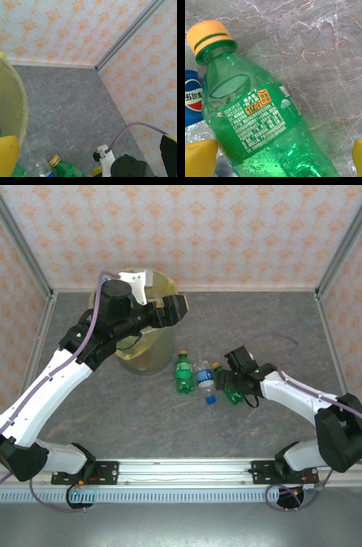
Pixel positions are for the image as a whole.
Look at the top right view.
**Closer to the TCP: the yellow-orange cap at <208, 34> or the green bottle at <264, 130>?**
the green bottle

